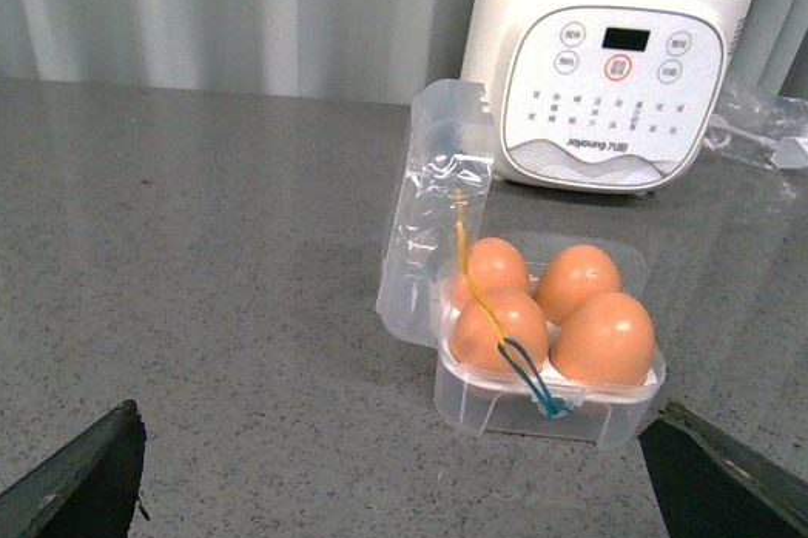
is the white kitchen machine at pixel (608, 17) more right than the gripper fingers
yep
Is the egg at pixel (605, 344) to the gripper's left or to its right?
right
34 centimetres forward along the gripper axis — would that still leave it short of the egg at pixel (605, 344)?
nope
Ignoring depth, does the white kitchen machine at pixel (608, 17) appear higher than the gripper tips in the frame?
yep
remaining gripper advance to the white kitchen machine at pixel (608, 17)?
40.5 centimetres
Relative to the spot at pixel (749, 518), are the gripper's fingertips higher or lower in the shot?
higher
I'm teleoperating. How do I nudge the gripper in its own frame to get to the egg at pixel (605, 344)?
right: 10.7 centimetres / down: 8.1 centimetres / forward: 14.2 centimetres
